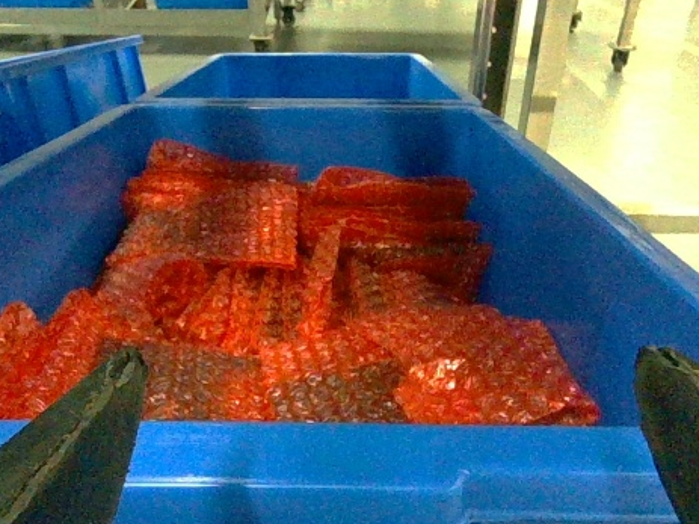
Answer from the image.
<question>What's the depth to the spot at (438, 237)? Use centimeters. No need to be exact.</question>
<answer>50 cm</answer>
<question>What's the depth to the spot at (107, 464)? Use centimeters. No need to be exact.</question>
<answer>9 cm</answer>
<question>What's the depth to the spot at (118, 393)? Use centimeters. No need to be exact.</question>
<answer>9 cm</answer>
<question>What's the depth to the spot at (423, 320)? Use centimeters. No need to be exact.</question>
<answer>34 cm</answer>
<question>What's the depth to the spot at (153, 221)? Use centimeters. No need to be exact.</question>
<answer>48 cm</answer>
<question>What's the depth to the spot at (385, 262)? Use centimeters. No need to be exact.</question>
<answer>48 cm</answer>
